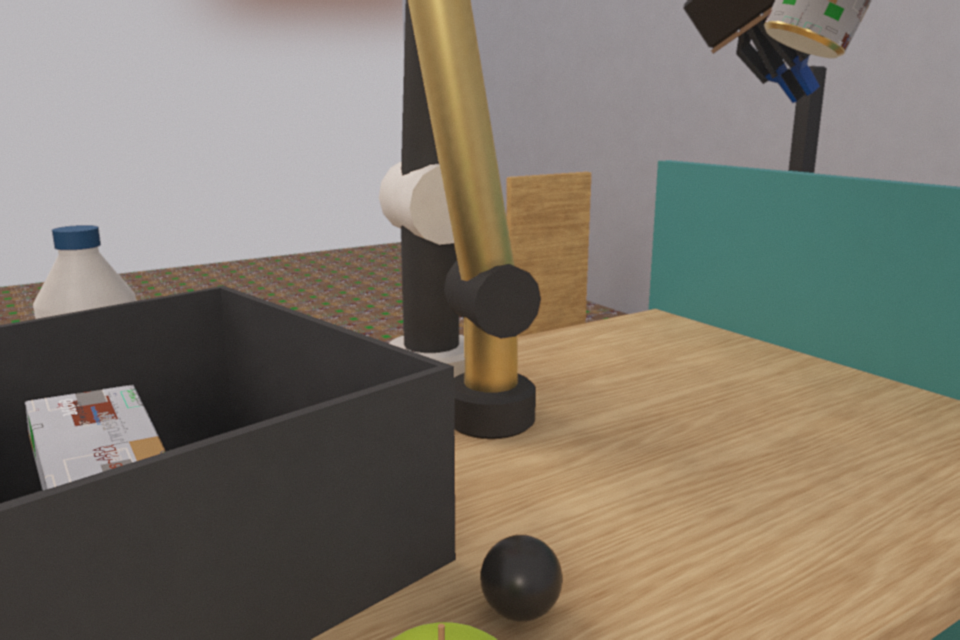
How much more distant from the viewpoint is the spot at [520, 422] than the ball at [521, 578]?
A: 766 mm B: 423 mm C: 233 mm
C: 233 mm
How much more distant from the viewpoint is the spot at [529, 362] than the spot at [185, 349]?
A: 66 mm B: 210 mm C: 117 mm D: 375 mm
B: 210 mm
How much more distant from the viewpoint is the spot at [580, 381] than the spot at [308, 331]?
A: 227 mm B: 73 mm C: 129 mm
A: 227 mm
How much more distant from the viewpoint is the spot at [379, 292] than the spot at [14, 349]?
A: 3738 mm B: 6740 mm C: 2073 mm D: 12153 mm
A: 3738 mm
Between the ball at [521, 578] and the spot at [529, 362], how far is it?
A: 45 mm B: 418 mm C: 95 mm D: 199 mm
B: 418 mm
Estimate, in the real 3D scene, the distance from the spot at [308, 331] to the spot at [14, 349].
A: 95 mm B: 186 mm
B: 186 mm
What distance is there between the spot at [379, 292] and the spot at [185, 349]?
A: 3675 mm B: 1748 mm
A: 3675 mm
